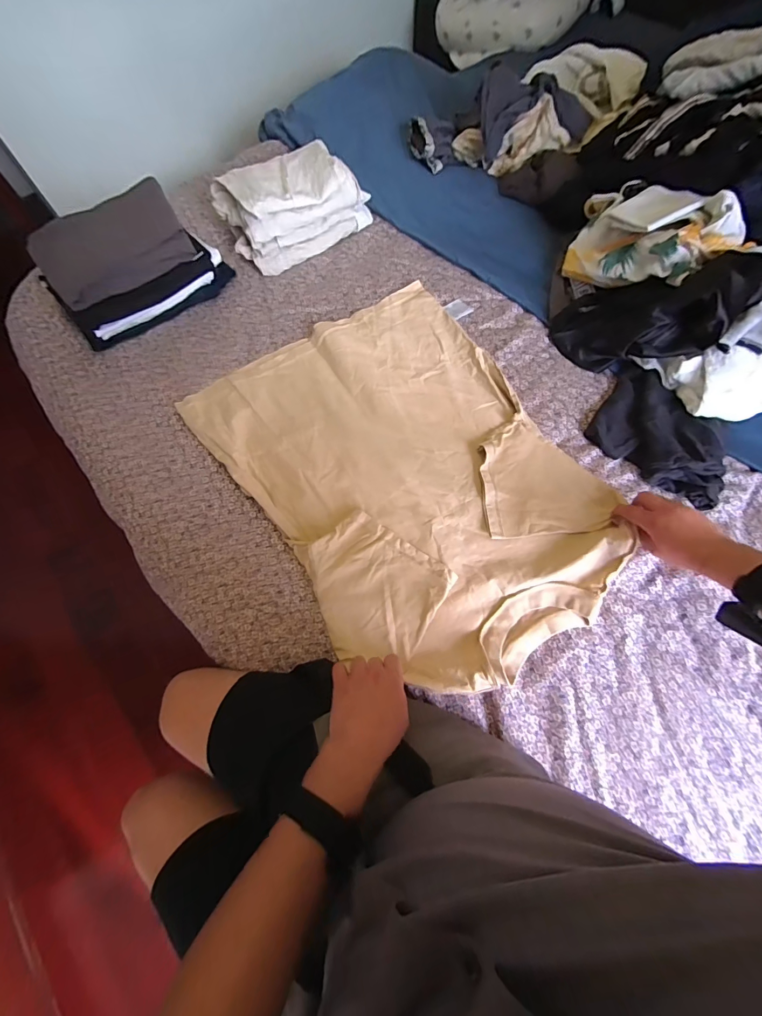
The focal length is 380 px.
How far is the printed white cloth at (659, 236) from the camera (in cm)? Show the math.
Opposite edges: (565, 255), (757, 248)
Real size ≈ 34.2 cm
Apparent size = √((757 - 565)² + (255 - 248)²) = 192 px
Distance = focal length · real size / apparent size = 380 · 34.2 / 192 = 67.7 cm
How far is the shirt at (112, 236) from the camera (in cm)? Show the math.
Opposite edges: (42, 275), (176, 215)
Real size ≈ 26.4 cm
Apparent size = √((176 - 42)² + (275 - 215)²) = 147 px
Distance = focal length · real size / apparent size = 380 · 26.4 / 147 = 68.2 cm
